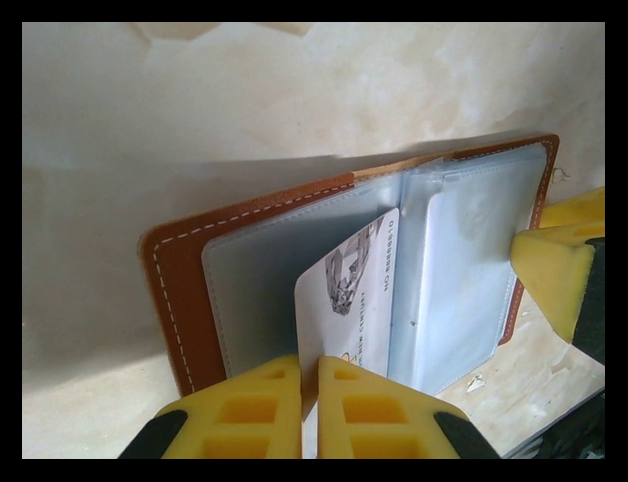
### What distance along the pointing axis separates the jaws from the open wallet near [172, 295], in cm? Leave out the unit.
0.6

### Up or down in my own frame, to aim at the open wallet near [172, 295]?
up

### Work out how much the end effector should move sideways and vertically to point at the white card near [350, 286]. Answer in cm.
1.1 to the right, then 1.6 up

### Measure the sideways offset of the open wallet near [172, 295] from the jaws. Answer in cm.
3.5 to the left

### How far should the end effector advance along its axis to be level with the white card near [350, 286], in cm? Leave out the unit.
1.7

